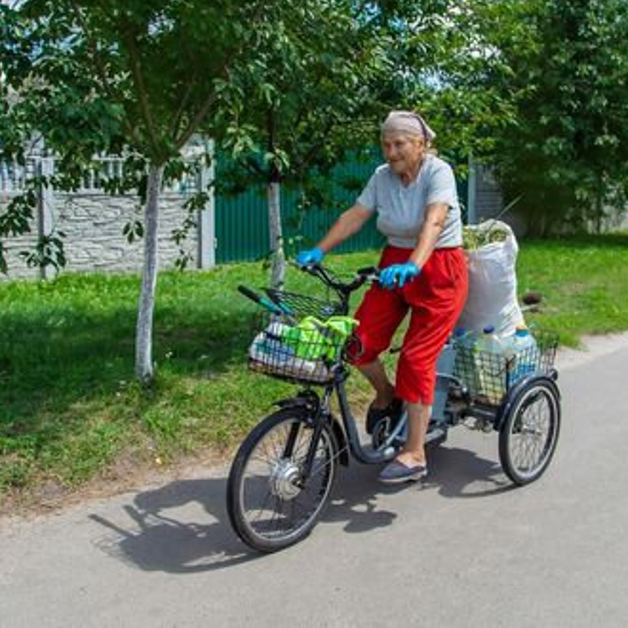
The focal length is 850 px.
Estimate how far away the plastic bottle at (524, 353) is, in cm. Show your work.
Endpoints: (525, 328), (520, 381)
Real size ≈ 27.1 cm
Size in the image = sqrt((525 - 520)^2 + (381 - 328)^2) = 53 px
Distance = focal length * real size / size in the image = 850 * 27.1 / 53 = 434.6 cm
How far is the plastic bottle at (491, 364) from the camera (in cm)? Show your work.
Endpoints: (492, 333), (490, 403)
Real size ≈ 35.4 cm
Size in the image = sqrt((492 - 490)^2 + (403 - 333)^2) = 70 px
Distance = focal length * real size / size in the image = 850 * 35.4 / 70 = 429.9 cm
